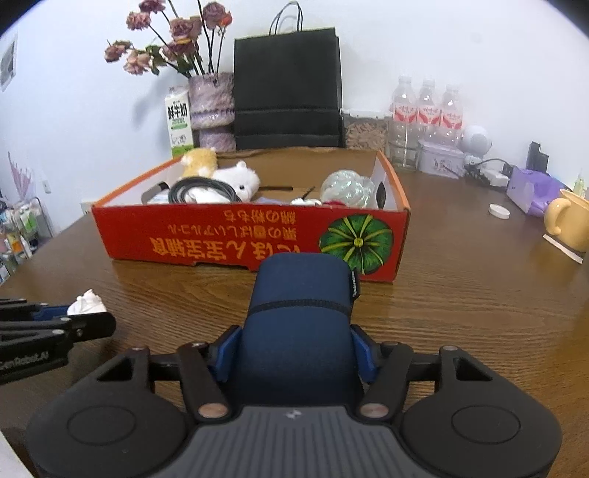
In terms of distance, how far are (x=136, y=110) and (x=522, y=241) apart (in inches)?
44.20

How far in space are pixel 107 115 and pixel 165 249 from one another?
97.0 cm

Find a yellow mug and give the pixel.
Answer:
(569, 224)

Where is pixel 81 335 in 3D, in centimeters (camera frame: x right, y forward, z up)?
(-14.1, 13.6, -4.6)

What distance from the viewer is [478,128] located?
506mm

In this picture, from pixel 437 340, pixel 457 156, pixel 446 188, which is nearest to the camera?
pixel 437 340

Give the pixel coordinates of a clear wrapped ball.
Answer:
(346,188)

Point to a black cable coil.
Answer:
(203, 189)

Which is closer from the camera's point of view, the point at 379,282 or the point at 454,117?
the point at 379,282

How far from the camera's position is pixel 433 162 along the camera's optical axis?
0.523 m

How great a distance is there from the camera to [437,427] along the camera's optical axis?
1.83 inches

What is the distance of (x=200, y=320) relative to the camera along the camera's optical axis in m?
0.206

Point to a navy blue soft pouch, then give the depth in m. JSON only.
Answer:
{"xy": [300, 313], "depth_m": 0.117}

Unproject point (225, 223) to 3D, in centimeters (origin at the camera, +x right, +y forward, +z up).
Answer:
(-5.8, 22.2, 3.5)

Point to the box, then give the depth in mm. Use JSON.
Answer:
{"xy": [250, 235], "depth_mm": 226}

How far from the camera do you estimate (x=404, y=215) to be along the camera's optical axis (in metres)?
0.192

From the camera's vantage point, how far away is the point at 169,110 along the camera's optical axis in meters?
0.618

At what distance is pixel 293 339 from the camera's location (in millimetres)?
107

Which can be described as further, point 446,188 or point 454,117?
point 454,117

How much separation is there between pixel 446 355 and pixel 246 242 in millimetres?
185

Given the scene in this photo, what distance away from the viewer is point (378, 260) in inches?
8.61
